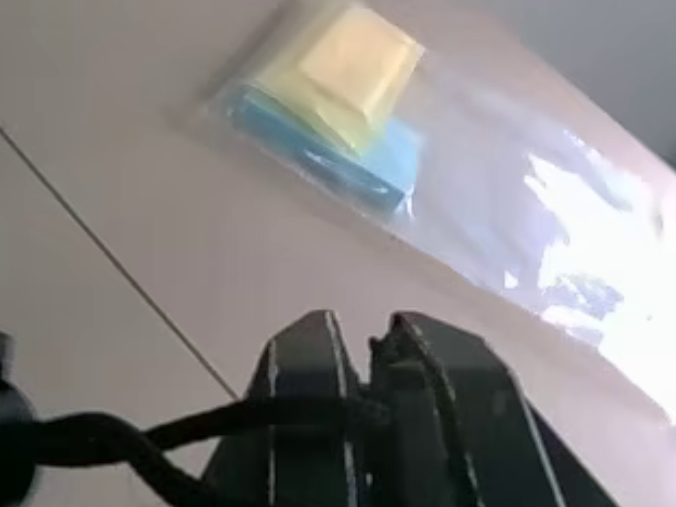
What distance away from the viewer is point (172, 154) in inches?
11.59

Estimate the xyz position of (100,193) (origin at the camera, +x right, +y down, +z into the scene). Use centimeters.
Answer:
(-7.5, -1.9, 26.3)

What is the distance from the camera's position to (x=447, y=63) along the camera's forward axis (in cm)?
44.4

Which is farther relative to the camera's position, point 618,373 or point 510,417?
point 618,373

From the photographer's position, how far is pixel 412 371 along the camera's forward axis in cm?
8.2

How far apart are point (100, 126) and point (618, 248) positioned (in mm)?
254

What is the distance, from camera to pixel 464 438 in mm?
70

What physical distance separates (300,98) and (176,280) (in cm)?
10.9

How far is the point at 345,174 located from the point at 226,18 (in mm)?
96

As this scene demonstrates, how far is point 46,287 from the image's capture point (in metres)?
0.230

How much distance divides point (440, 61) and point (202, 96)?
16.1 cm

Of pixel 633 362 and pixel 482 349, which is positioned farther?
pixel 633 362

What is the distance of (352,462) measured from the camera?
7.1 centimetres

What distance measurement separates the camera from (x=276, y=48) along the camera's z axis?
357 millimetres

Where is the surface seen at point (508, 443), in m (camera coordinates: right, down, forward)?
(0.014, 0.015, 0.070)

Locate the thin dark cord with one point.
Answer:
[137, 443]

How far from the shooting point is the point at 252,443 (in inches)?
2.82

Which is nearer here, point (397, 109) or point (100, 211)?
point (100, 211)
